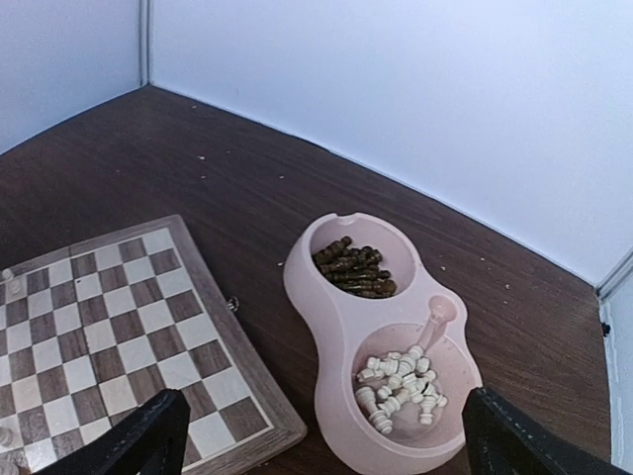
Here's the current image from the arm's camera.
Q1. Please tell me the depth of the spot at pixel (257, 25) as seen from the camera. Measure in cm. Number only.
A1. 55.8

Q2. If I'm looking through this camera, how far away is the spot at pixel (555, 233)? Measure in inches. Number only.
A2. 20.5

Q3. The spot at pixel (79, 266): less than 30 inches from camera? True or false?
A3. true

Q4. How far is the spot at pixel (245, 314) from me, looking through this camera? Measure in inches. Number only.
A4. 13.2

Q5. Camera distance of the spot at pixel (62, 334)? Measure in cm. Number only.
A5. 23.9

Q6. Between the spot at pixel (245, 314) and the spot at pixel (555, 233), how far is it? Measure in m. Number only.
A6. 0.551

